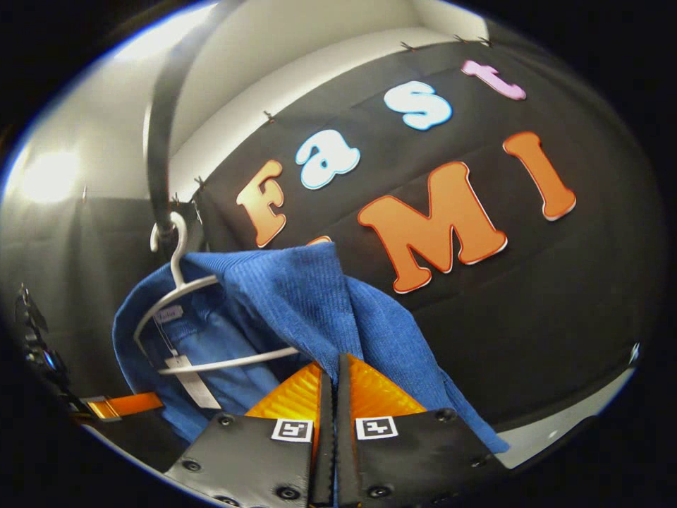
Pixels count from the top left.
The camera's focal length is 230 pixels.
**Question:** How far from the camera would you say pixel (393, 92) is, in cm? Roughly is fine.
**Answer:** Depth: 60 cm.

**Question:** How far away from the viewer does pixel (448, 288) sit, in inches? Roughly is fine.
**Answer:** That's 24 in.

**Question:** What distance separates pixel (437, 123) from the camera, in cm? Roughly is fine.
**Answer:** About 56 cm.

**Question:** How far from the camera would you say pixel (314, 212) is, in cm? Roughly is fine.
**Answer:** The depth is 75 cm.

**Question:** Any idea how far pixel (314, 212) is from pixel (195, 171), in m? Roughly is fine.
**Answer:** Around 0.92 m, point to point.

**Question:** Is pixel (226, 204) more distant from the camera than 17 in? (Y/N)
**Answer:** Y

